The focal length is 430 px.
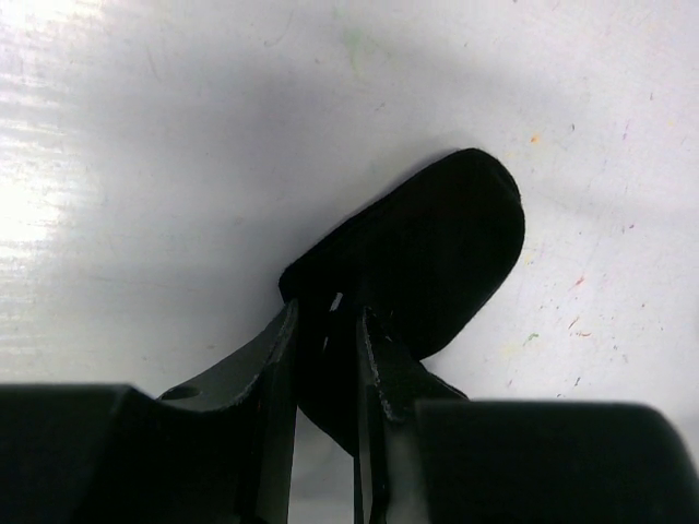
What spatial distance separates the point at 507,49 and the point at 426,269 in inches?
3.44

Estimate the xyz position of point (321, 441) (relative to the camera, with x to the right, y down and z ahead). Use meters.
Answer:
(-0.012, 0.082, 0.197)

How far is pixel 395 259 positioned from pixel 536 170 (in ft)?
0.26

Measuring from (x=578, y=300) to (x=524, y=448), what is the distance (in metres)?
0.23

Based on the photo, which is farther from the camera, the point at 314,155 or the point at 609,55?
the point at 609,55

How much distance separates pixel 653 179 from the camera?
0.728ft

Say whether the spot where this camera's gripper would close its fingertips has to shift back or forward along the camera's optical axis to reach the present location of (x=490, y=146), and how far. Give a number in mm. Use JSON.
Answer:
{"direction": "forward", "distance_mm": 22}

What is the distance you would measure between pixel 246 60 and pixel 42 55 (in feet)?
0.17

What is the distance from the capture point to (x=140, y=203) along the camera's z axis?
127 mm

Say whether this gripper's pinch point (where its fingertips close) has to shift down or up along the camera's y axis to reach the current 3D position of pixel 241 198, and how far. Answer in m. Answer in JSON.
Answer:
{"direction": "up", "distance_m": 0.039}

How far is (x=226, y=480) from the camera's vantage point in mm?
63

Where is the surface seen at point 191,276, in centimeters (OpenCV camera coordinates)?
(-5.2, 0.4, 14.2)

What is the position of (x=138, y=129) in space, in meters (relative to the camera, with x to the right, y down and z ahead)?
(-0.059, -0.038, 0.119)

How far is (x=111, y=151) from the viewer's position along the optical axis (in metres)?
0.12

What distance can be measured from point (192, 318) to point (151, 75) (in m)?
0.08

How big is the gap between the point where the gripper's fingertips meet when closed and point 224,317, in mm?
38

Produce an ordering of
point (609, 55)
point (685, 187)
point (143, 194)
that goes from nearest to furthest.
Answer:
point (143, 194)
point (609, 55)
point (685, 187)

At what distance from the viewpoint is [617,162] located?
206 mm

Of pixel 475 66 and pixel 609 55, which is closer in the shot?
pixel 475 66

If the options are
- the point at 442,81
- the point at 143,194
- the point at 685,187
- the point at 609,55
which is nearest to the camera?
the point at 143,194

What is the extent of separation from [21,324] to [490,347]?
0.20 m

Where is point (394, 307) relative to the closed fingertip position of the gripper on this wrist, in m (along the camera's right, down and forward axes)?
(0.025, -0.001, 0.022)

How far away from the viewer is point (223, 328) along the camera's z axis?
154 mm

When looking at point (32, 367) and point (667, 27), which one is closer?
point (32, 367)

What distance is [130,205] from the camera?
126 mm

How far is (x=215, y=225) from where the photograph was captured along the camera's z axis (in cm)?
13.9

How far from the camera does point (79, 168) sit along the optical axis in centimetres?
11.7
